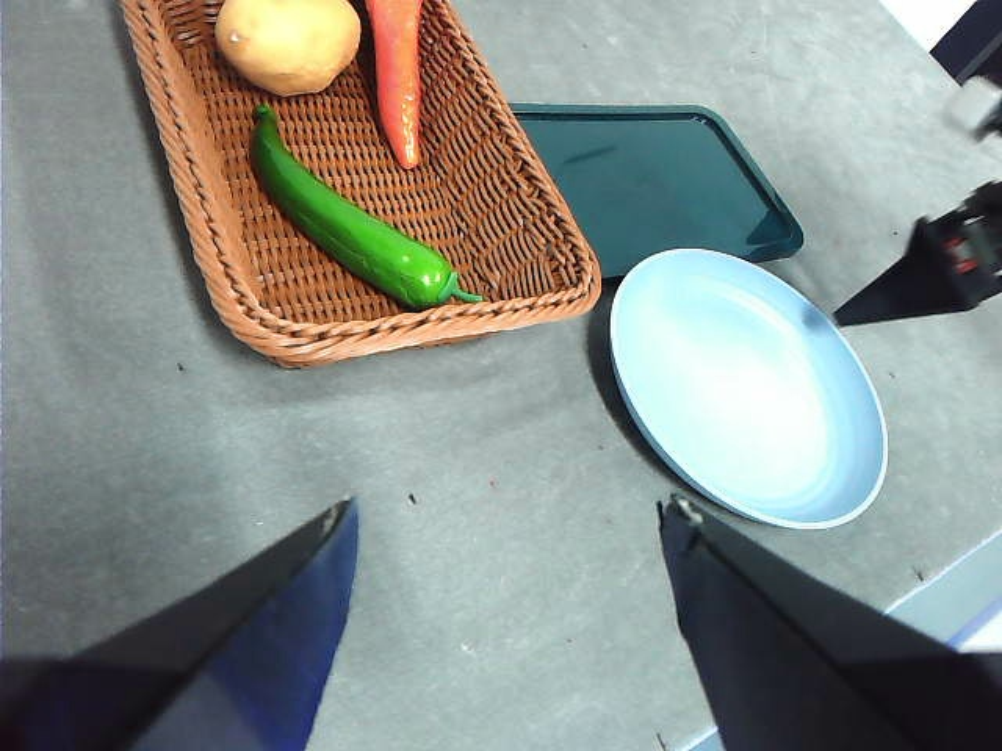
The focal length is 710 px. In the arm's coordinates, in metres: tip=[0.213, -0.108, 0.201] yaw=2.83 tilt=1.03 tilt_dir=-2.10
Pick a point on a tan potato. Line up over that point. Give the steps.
Tan potato: pixel (288, 39)
Where the gripper would land: (343, 720)
Offset right in the image ≈ -0.086 m
Offset up in the image ≈ 0.318 m
Image right, in the arm's axes = (cos(yaw), sin(yaw)) = (cos(2.83), sin(2.83)) = (-0.952, 0.307)
Image up, in the arm's axes = (-sin(yaw), cos(yaw)) = (-0.307, -0.952)
Move = offset right · image right + offset up · image up = -0.086 · (-0.952, 0.307) + 0.318 · (-0.307, -0.952) = (-0.016, -0.329) m
New position = tip + move = (0.213, -0.108) + (-0.016, -0.329) = (0.197, -0.437) m
Length of the move = √((-0.016)² + (-0.329)²) = 0.329 m
Already lined up (within 0.02 m)? 0.329 ≥ 0.02, so no
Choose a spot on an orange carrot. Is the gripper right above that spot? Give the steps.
Orange carrot: pixel (396, 71)
Where the gripper would land: (343, 720)
Offset right in the image ≈ -0.027 m (as if seen from straight overhead; perspective puts the point's pixel right of the landing spot)
Offset up in the image ≈ 0.343 m
Image right, in the arm's axes = (cos(yaw), sin(yaw)) = (cos(2.83), sin(2.83)) = (-0.952, 0.307)
Image up, in the arm's axes = (-sin(yaw), cos(yaw)) = (-0.307, -0.952)
Move = offset right · image right + offset up · image up = -0.027 · (-0.952, 0.307) + 0.343 · (-0.307, -0.952) = (-0.080, -0.335) m
New position = tip + move = (0.213, -0.108) + (-0.080, -0.335) = (0.133, -0.443) m
Length of the move = √((-0.080)² + (-0.335)²) = 0.344 m
Lined up (within 0.02 m)? 0.344 ≥ 0.02, so no
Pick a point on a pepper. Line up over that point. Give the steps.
Pepper: pixel (348, 232)
Where the gripper would land: (343, 720)
Offset right in the image ≈ -0.036 m
Offset up in the image ≈ 0.216 m
Image right, in the arm's axes = (cos(yaw), sin(yaw)) = (cos(2.83), sin(2.83)) = (-0.952, 0.307)
Image up, in the arm's axes = (-sin(yaw), cos(yaw)) = (-0.307, -0.952)
Move = offset right · image right + offset up · image up = -0.036 · (-0.952, 0.307) + 0.216 · (-0.307, -0.952) = (-0.032, -0.217) m
New position = tip + move = (0.213, -0.108) + (-0.032, -0.217) = (0.181, -0.325) m
Length of the move = √((-0.032)² + (-0.217)²) = 0.219 m
Already lined up (within 0.02 m)? 0.219 ≥ 0.02, so no
